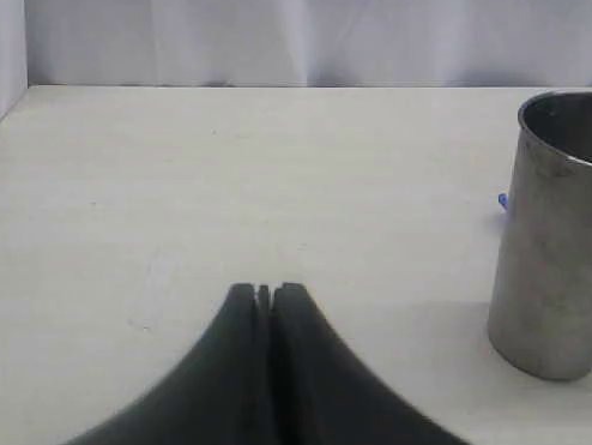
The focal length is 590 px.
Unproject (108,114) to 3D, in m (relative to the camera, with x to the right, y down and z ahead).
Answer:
(-0.197, -0.113, 0.610)

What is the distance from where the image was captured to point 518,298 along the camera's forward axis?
0.323 meters

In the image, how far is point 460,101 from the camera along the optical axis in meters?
0.645

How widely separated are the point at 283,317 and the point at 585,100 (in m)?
0.277

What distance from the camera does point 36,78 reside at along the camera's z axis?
2.166 feet

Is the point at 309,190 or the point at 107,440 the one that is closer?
the point at 107,440

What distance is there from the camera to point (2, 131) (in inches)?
22.73

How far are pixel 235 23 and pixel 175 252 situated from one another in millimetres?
316

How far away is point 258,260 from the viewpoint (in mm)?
420

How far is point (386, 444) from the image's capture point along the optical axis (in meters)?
0.064

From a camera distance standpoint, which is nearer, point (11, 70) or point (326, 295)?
point (326, 295)

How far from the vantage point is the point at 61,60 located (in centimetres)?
64.8

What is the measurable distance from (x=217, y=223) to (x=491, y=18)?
1.318ft

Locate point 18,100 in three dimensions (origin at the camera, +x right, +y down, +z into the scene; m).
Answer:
(-0.303, -0.133, 0.633)

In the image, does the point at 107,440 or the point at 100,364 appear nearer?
the point at 107,440

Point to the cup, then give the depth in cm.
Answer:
(580, 236), 27.8 cm

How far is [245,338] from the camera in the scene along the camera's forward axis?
9.2cm

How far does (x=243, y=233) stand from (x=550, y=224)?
22.6 centimetres
